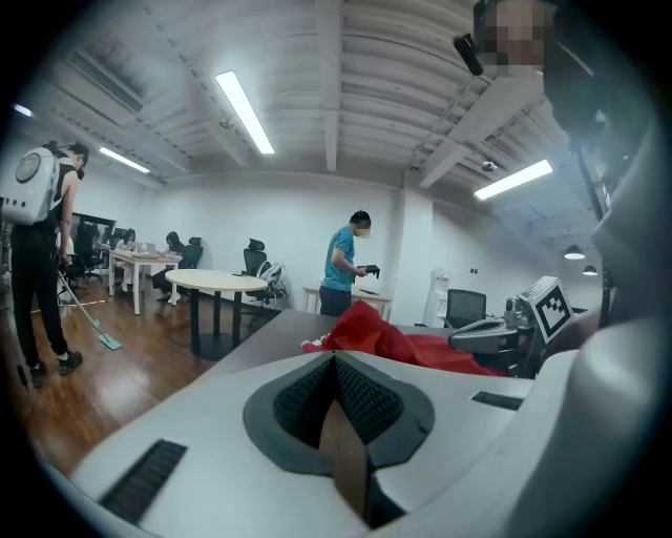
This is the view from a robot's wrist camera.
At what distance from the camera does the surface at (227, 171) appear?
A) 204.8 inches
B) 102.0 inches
B
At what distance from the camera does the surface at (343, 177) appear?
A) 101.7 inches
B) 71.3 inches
A
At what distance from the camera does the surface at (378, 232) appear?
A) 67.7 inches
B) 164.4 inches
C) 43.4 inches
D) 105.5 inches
D
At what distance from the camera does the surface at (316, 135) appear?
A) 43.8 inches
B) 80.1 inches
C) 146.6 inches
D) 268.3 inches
B
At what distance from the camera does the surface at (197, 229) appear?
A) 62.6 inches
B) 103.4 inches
B
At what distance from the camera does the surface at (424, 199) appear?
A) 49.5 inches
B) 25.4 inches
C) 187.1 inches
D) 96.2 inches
D
